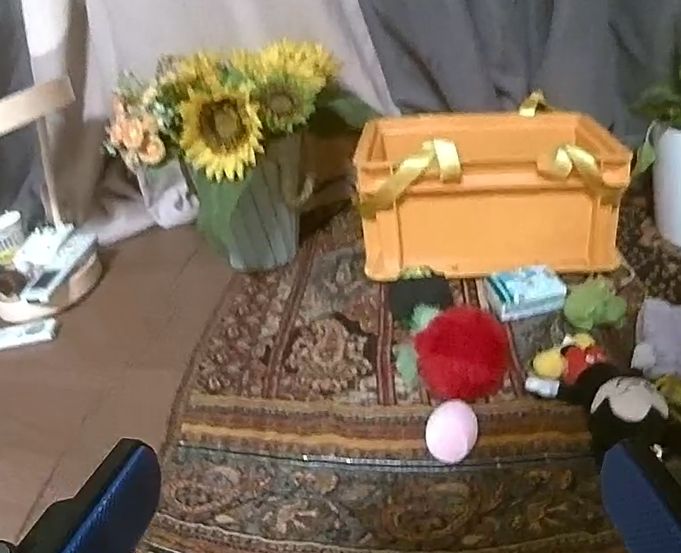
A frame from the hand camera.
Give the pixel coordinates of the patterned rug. column 475, row 518
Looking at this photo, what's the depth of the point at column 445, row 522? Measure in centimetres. ~32.4 cm
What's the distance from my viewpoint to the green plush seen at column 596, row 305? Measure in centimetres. ~45.7 cm
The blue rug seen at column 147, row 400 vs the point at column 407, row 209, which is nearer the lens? not in view
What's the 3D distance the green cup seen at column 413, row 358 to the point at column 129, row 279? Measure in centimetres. not visible
